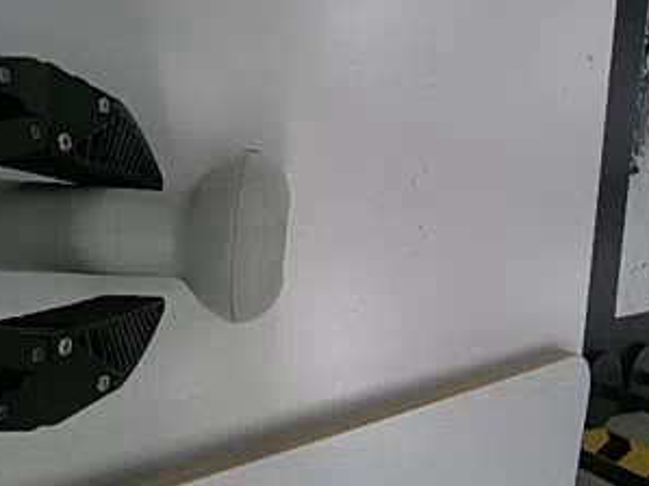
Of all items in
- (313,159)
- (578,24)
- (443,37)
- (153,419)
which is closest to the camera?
(153,419)

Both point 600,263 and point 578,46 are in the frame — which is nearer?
point 578,46

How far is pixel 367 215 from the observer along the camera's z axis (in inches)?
11.01

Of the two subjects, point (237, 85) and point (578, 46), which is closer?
point (237, 85)

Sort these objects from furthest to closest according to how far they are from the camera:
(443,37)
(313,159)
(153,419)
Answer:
(443,37), (313,159), (153,419)

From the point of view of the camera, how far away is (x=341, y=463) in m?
0.266

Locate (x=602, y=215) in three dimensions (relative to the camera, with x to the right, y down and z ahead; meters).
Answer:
(1.104, -0.109, 1.892)

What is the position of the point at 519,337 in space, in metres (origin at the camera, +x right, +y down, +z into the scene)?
(0.155, 0.075, 0.377)

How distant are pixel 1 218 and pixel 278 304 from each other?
134 millimetres

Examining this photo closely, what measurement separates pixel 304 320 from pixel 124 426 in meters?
0.103

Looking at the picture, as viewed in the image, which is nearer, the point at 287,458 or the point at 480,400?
the point at 287,458

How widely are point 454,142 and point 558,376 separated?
0.213 meters

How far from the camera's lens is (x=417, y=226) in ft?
0.995

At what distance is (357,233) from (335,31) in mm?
112

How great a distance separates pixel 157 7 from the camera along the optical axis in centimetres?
20.3

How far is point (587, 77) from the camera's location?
15.46 inches

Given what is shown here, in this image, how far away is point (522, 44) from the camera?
13.47 inches

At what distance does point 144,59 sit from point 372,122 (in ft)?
0.423

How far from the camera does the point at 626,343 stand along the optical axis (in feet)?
7.001

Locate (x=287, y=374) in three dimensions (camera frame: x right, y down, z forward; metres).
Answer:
(-0.021, 0.072, 0.260)

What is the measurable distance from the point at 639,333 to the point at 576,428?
2184 millimetres

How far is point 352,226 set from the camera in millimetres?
274

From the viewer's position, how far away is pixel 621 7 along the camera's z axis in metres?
1.810
